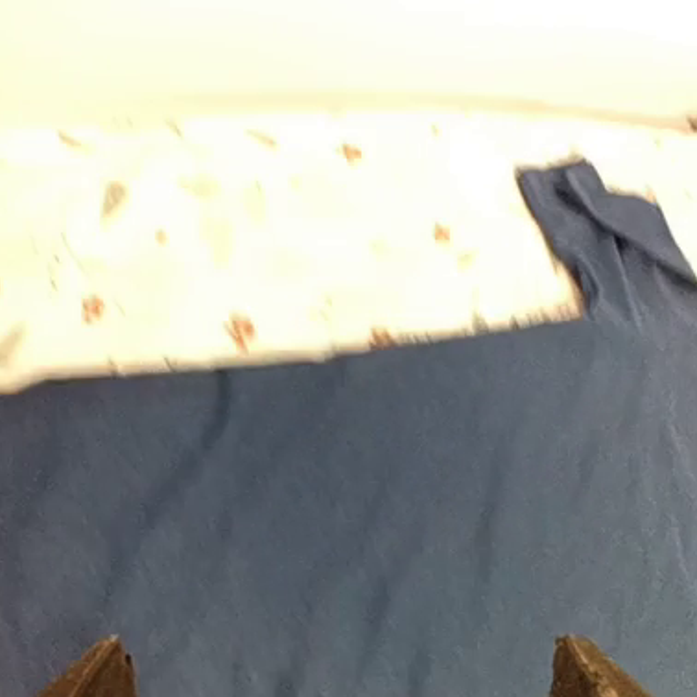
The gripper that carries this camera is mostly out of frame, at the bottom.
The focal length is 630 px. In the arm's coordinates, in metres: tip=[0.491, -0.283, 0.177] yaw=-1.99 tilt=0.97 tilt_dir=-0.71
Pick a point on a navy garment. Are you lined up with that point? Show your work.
Navy garment: at (340, 557)
Spot straight below the gripper: (185, 656)
Error right in the picture ≈ 0.067 m
Error up in the picture ≈ 0.048 m
Picture right, in the arm's axes = (cos(yaw), sin(yaw)) = (cos(-1.99), sin(-1.99)) = (-0.407, -0.913)
Picture up, in the arm's axes = (-sin(yaw), cos(yaw)) = (0.913, -0.407)
Move = error right × picture right + error up × picture up = 0.067 × (-0.407, -0.913) + 0.048 × (0.913, -0.407) = (0.017, -0.081) m
Goal = tip + move = (0.491, -0.283) + (0.017, -0.081) = (0.508, -0.364) m
Distance to move = √(0.017² + (-0.081)²) = 0.083 m
Lined up (within 0.02 m)? 0.083 ≥ 0.02, so no
